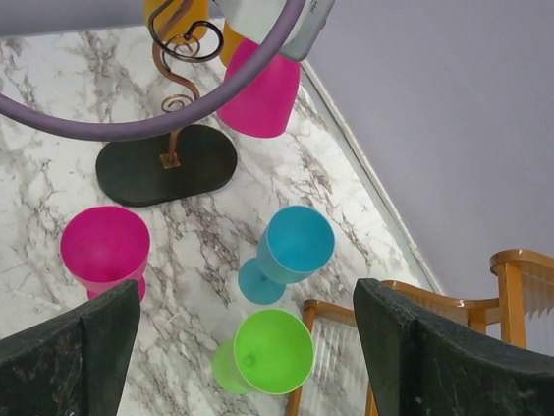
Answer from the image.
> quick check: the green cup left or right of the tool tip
right
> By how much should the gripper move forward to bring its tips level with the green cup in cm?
about 10.3 centimetres
